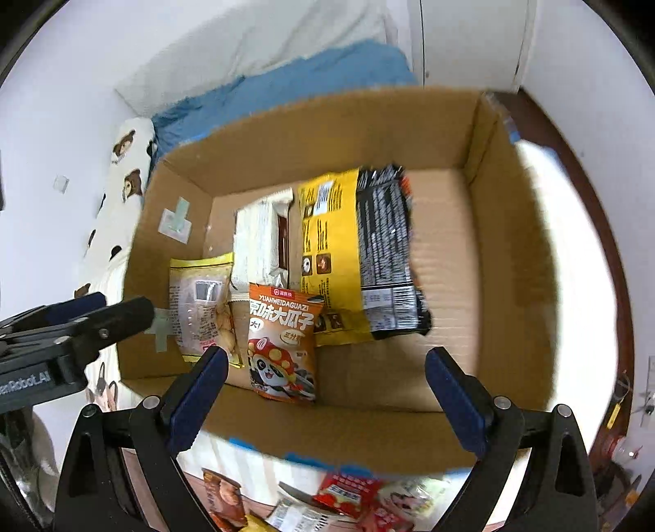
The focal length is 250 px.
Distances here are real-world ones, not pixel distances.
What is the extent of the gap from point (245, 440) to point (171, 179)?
0.286m

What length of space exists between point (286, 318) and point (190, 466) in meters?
0.247

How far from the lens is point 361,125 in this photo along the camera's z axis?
0.633 feet

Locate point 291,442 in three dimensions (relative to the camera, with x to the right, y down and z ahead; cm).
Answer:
(-2.4, 10.4, 13.5)

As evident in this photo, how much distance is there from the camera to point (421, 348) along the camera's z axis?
8.08 inches

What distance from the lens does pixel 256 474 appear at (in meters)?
0.206

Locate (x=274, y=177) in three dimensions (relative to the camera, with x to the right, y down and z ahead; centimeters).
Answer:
(-6.3, -11.7, 27.3)

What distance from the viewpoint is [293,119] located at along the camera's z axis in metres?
0.188

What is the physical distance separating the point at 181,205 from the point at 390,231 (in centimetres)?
24.5

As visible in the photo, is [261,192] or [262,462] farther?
[261,192]

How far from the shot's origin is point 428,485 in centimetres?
16.8

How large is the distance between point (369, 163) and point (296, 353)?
0.199 m

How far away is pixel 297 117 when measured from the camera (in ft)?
0.612

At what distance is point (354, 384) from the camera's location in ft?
0.699

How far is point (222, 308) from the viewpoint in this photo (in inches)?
9.63

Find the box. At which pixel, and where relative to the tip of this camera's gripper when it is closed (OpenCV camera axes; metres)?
(369, 123), offset (0.034, -0.172, 0.060)
